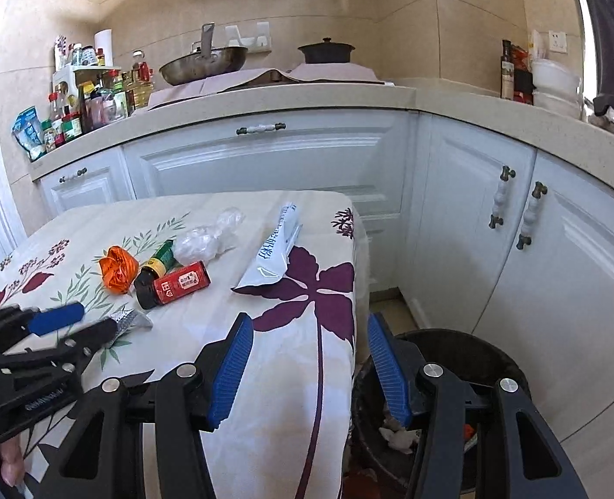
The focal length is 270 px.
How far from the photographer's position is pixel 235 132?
0.590m

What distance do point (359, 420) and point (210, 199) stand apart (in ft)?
1.295

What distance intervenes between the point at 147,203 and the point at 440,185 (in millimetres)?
655

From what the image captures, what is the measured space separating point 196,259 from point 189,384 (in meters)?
0.188

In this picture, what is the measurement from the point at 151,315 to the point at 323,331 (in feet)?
0.496

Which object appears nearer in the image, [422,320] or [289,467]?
[289,467]

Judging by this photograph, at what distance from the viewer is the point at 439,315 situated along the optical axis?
661mm

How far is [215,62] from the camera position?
63.2cm

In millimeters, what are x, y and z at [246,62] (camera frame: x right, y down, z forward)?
(-258, -796, 916)

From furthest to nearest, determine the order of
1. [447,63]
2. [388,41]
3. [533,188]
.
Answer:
[388,41], [447,63], [533,188]

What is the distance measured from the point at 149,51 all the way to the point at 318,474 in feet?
4.636

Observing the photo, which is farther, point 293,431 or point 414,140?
point 414,140

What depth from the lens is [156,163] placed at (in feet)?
1.976

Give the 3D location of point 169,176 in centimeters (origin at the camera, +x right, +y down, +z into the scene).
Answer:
(-36.5, -19.5, 62.7)

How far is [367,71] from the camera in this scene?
2.226ft

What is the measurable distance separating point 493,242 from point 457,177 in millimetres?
175

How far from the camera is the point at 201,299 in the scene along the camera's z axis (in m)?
0.222

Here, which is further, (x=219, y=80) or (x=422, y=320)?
(x=422, y=320)

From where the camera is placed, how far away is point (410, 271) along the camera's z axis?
0.832m

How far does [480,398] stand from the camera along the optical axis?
0.063 meters

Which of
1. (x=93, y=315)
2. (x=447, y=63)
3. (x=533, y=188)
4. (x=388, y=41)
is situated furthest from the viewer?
(x=388, y=41)

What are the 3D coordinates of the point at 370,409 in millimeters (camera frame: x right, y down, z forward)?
(99, 253, 360)

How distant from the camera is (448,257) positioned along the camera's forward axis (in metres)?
0.597
